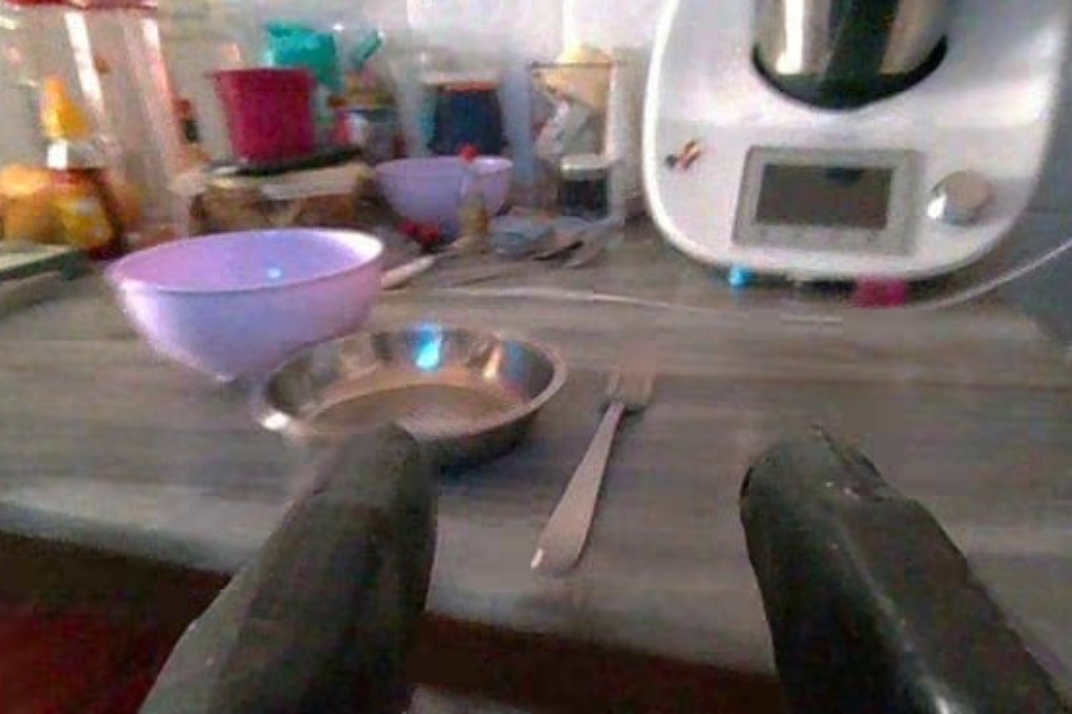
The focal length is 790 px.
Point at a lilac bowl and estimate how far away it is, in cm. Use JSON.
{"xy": [226, 302], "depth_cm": 36.2}
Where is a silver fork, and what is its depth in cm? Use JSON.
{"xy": [563, 539], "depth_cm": 29.1}
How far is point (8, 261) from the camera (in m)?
0.63
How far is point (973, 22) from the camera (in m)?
0.57
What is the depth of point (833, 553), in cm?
7.2
